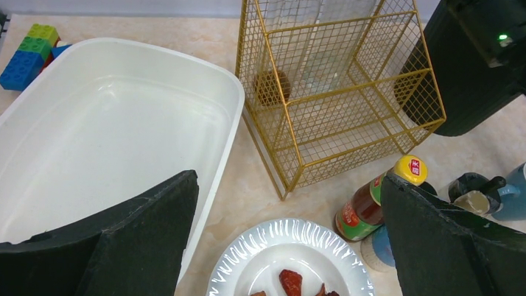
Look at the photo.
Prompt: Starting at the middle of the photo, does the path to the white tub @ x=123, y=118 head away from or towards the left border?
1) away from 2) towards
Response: 2

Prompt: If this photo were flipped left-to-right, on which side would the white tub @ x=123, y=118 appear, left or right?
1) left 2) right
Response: 2

